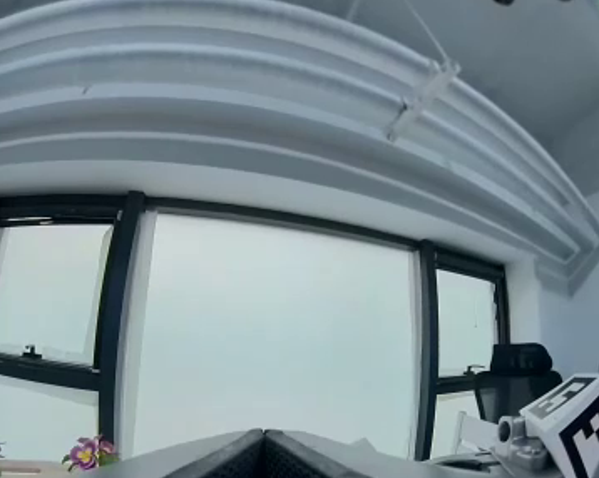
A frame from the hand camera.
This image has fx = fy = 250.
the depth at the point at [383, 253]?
That's 59.2in.
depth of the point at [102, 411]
That's 25.7in.
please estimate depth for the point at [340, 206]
Maybe 49.5in.
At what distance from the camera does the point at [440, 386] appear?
Somewhere near 49.5in.
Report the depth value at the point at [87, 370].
Its depth is about 28.6in.
